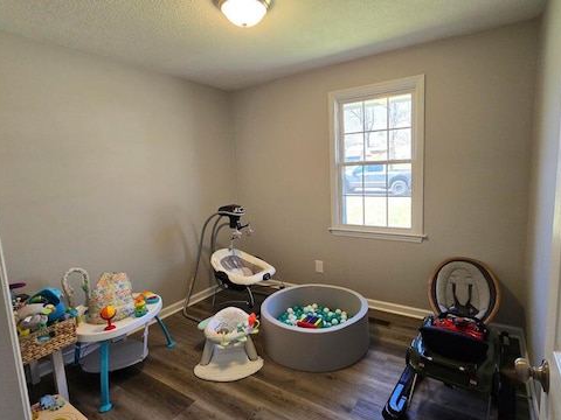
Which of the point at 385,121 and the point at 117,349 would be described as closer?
the point at 117,349

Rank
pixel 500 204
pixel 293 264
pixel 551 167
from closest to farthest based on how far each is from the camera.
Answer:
pixel 551 167
pixel 500 204
pixel 293 264

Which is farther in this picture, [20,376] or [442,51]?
[442,51]

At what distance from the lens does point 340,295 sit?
2768 mm

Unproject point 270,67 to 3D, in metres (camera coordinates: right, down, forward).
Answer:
(-0.09, -1.39, 2.95)

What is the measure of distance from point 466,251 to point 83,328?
9.60 ft

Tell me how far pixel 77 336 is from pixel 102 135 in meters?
1.58

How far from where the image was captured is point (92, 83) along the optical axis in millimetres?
2540

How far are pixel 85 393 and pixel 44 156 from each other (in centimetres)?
168

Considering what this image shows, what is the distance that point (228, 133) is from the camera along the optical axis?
12.3ft

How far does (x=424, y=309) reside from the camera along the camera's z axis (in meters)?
2.74

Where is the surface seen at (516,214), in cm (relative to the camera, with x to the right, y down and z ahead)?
(183, 3, 226)

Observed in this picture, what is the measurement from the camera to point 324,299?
287cm

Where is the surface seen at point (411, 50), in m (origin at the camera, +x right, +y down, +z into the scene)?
(1.14, -1.37, 2.55)

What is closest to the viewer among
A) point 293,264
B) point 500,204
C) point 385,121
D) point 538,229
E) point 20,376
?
point 20,376

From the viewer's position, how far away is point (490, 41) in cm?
223

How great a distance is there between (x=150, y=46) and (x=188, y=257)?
202 cm

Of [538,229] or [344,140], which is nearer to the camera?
[538,229]

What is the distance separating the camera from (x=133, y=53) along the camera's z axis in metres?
2.53

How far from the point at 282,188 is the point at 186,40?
1.72 m

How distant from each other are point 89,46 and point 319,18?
1762mm

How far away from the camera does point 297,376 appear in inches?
82.7

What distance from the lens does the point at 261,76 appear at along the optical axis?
322 cm
